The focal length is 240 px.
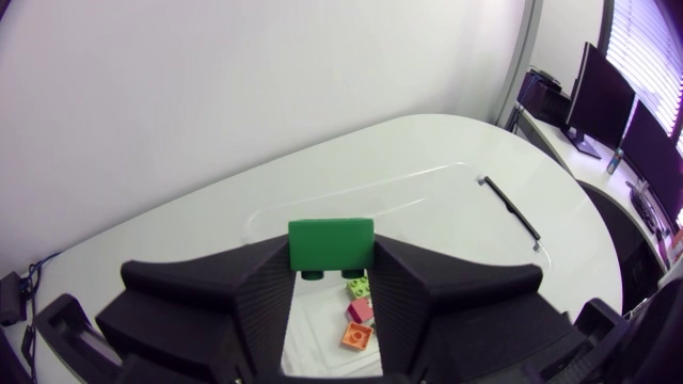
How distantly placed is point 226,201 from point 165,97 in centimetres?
22.8

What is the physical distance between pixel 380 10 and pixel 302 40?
0.705 ft

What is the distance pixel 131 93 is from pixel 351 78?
47.1 cm

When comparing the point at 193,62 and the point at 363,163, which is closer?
the point at 193,62

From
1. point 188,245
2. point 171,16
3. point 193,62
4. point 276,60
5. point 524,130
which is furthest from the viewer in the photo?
point 524,130

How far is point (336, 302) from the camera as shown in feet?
1.023

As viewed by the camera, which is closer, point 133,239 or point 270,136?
point 133,239

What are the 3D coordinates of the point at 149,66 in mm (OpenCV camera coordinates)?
(-285, -168, 273)

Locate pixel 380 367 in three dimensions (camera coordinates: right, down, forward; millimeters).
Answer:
(64, 254, 238)

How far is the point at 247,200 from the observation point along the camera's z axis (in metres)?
0.447

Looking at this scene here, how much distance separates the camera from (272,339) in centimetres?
6.2

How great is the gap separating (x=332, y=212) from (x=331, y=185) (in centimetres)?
25.3

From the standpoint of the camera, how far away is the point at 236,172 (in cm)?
51.0

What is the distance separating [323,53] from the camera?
1.522ft

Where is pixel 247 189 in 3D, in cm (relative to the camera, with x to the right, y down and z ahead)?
(-17.0, 3.1, 46.8)

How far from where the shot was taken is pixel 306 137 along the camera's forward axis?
22.74 inches

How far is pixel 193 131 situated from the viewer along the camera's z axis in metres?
0.394

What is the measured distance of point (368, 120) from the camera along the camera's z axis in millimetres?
680

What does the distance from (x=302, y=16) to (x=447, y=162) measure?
18.95 inches

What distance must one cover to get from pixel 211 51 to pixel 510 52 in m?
1.605

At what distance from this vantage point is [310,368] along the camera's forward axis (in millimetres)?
236

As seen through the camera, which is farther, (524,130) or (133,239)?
(524,130)

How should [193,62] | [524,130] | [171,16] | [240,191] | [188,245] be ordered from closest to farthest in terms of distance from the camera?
[171,16]
[193,62]
[188,245]
[240,191]
[524,130]
